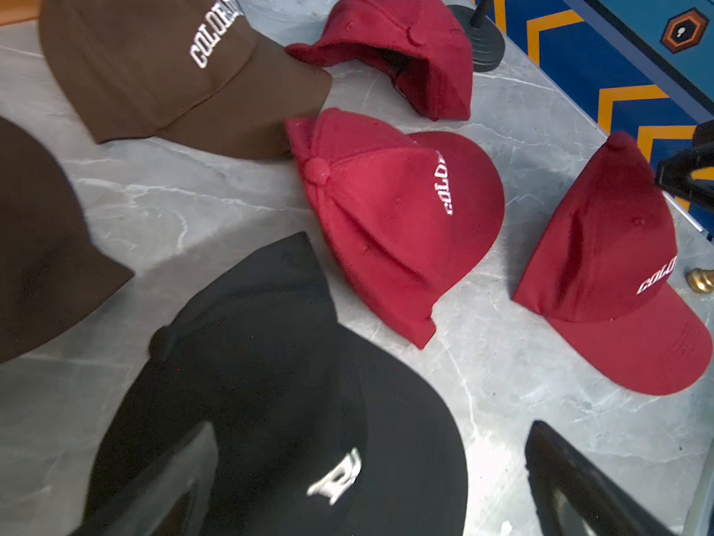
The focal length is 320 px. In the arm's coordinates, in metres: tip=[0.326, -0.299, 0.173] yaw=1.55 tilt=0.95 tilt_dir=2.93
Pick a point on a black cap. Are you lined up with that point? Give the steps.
Black cap: pixel (342, 466)
Where the gripper would land if lowered straight down: (334, 434)
Gap right in the picture ≈ 0.006 m
Gap up in the picture ≈ -0.015 m
Picture right, in the arm's axes = (cos(yaw), sin(yaw)) = (cos(1.55), sin(1.55)) = (0.021, 1.000)
Picture up, in the arm's axes = (-sin(yaw), cos(yaw)) = (-1.000, 0.021)
Move = gap right × picture right + gap up × picture up = 0.006 × (0.021, 1.000) + (-0.015) × (-1.000, 0.021) = (0.015, 0.006) m
Goal = tip + move = (0.326, -0.299) + (0.015, 0.006) = (0.341, -0.293) m
Distance to move = √(0.015² + 0.006²) = 0.016 m
Lined up (within 0.02 m)? 0.016 < 0.02, so yes
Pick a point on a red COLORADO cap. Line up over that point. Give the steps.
Red COLORADO cap: pixel (594, 284)
Where the gripper would land if lowered straight down: (334, 434)
Gap right in the picture ≈ 0.231 m
Gap up in the picture ≈ 0.110 m
Picture right, in the arm's axes = (cos(yaw), sin(yaw)) = (cos(1.55), sin(1.55)) = (0.021, 1.000)
Picture up, in the arm's axes = (-sin(yaw), cos(yaw)) = (-1.000, 0.021)
Move = gap right × picture right + gap up × picture up = 0.231 × (0.021, 1.000) + 0.110 × (-1.000, 0.021) = (-0.105, 0.233) m
Goal = tip + move = (0.326, -0.299) + (-0.105, 0.233) = (0.221, -0.066) m
Distance to move = √((-0.105)² + 0.233²) = 0.256 m
Lined up already (within 0.02 m)? 0.256 ≥ 0.02, so no
